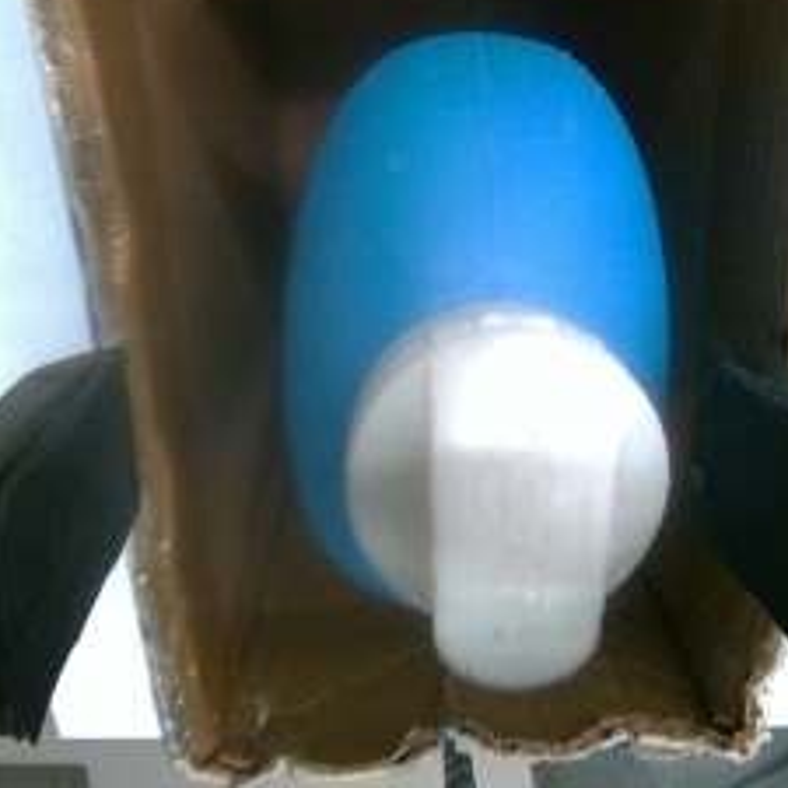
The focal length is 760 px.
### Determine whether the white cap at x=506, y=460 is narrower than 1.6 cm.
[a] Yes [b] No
b

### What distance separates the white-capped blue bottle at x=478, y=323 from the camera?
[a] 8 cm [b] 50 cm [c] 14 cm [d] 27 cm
a

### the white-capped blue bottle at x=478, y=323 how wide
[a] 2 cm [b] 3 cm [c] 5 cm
c

